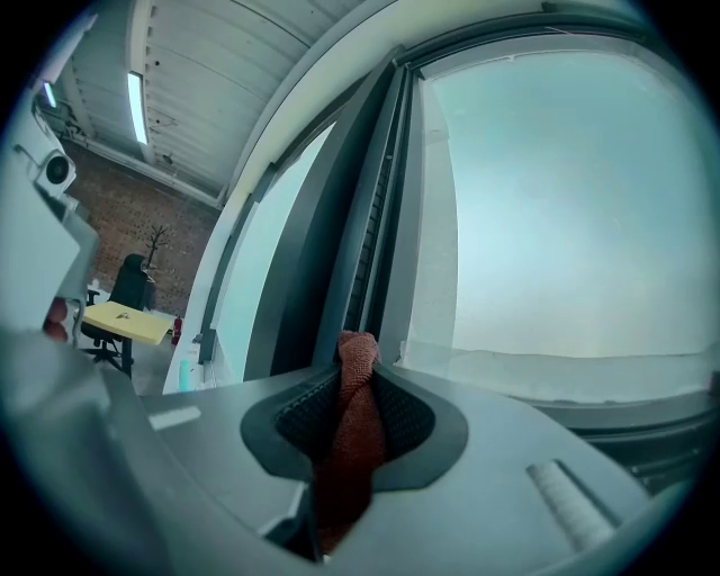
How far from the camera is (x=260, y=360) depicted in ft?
0.452

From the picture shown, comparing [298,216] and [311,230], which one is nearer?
[311,230]

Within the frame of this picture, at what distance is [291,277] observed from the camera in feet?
0.450

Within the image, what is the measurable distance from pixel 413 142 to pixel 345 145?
0.360ft

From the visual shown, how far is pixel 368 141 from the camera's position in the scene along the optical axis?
19.4 cm

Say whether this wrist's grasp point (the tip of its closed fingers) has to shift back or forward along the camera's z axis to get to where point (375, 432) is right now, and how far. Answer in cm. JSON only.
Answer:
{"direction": "back", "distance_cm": 2.9}

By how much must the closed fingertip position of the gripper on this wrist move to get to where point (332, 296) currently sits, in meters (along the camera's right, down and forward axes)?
(-0.015, -0.041, 0.034)

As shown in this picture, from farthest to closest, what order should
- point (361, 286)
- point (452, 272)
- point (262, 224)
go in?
point (262, 224)
point (452, 272)
point (361, 286)

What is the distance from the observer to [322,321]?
0.460 ft

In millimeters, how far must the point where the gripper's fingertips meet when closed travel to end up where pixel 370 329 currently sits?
43

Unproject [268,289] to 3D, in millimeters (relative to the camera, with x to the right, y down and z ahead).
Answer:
(-96, 8, 168)

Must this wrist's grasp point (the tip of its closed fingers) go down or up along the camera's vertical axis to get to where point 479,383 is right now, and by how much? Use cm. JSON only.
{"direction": "down", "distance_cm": 3.5}

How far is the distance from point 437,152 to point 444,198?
0.105 metres

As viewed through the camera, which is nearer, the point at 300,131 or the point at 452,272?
the point at 452,272

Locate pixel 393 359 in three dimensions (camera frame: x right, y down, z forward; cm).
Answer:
(3.4, 7.6, 15.8)

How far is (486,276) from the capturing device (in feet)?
0.463

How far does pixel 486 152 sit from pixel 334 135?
8.64 inches

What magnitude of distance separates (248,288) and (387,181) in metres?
0.846

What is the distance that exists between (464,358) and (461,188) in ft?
0.645

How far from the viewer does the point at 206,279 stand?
6.420ft

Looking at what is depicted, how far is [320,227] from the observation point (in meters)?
0.152

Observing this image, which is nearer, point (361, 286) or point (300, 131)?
point (361, 286)

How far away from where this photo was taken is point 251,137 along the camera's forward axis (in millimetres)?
1244

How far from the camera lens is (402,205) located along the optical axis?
0.169 m

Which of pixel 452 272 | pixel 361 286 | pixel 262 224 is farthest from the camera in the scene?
pixel 262 224

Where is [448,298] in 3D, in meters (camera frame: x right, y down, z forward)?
(0.090, 0.017, 0.160)

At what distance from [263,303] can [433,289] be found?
182 millimetres
